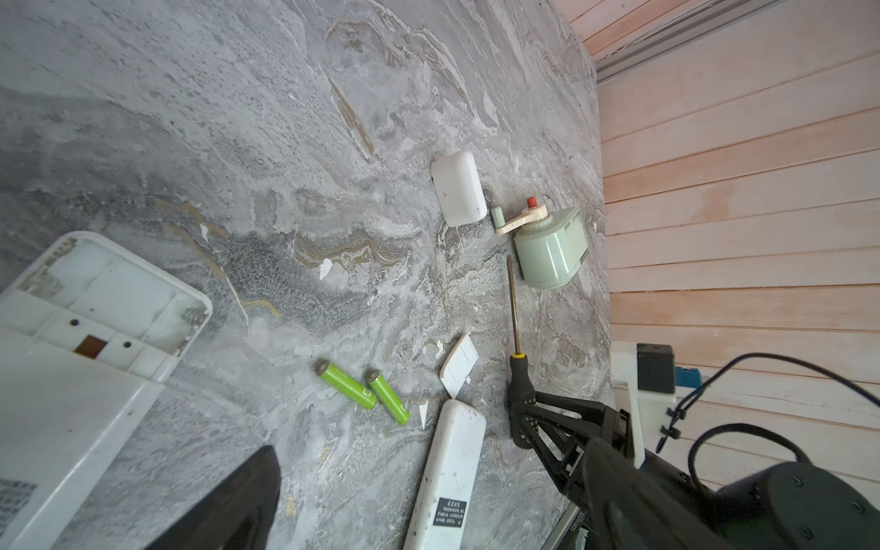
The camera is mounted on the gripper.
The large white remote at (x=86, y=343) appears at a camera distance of 0.110 m.
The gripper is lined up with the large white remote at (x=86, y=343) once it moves 0.122 m left and 0.021 m up.
